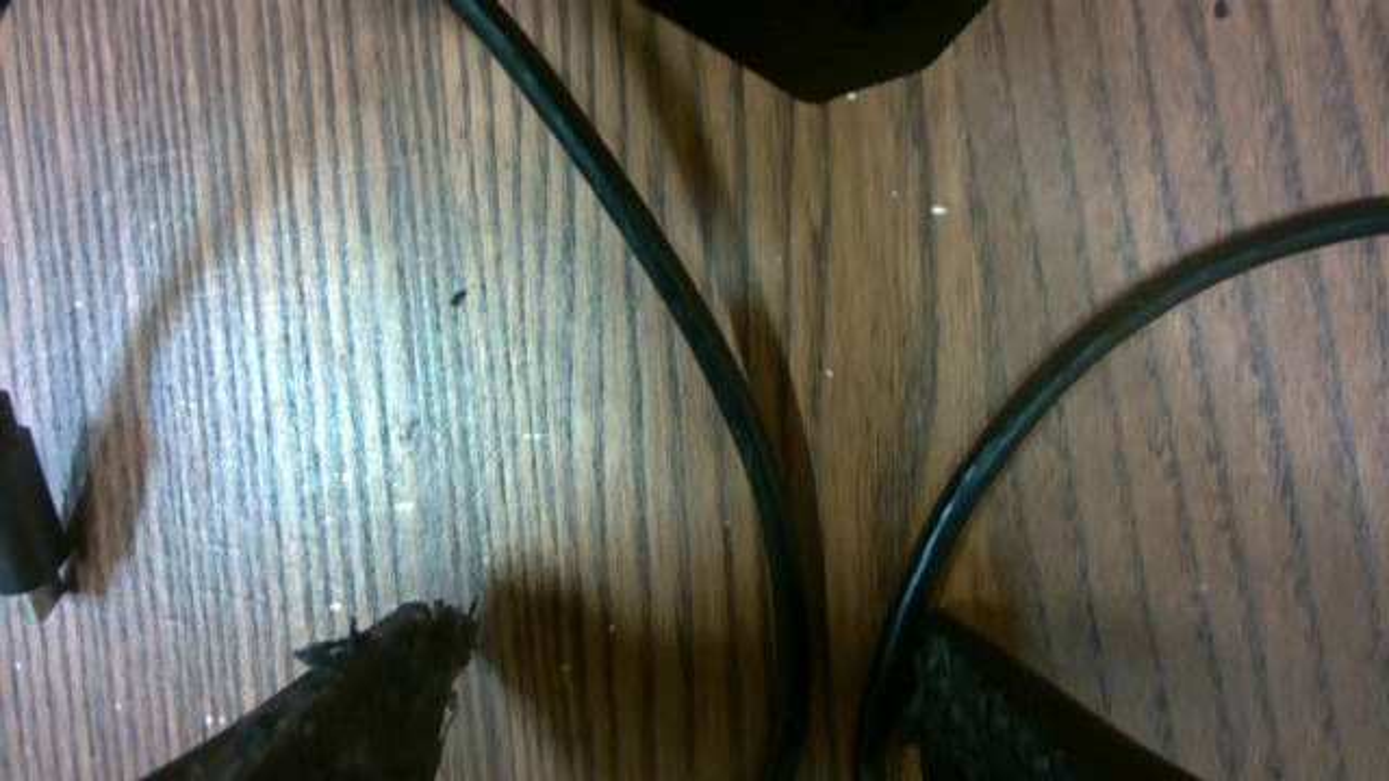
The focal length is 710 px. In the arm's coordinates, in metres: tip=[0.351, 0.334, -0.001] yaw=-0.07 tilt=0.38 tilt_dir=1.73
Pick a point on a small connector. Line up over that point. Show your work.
Small connector: pixel (35, 549)
Going straight down, the gripper lands at: (691, 624)
Offset right in the image: about -0.103 m
Offset up in the image: about 0.008 m
Image right, in the arm's axes = (cos(yaw), sin(yaw)) = (cos(-0.07), sin(-0.07)) = (0.998, -0.070)
Image up, in the arm's axes = (-sin(yaw), cos(yaw)) = (0.070, 0.998)
Move = offset right * image right + offset up * image up = -0.103 * (0.998, -0.070) + 0.008 * (0.070, 0.998) = (-0.102, 0.015) m
New position = tip + move = (0.351, 0.334) + (-0.102, 0.015) = (0.249, 0.349) m
Distance to move = sqrt((-0.102)^2 + 0.015^2) = 0.103 m
Lined up before the move (within 0.02 m)? 0.103 >= 0.02, so no
